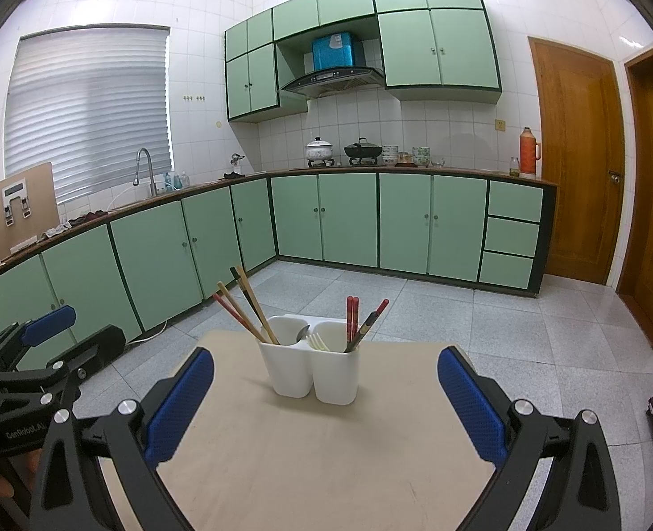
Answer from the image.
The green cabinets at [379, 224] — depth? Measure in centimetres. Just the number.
187.1
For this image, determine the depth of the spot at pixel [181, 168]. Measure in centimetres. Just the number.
195.4
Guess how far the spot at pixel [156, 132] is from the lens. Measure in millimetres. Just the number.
1669
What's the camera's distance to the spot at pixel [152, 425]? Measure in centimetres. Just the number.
6.5
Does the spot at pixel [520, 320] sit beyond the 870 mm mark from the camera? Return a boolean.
true
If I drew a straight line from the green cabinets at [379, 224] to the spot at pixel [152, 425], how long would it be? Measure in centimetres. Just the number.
188.7
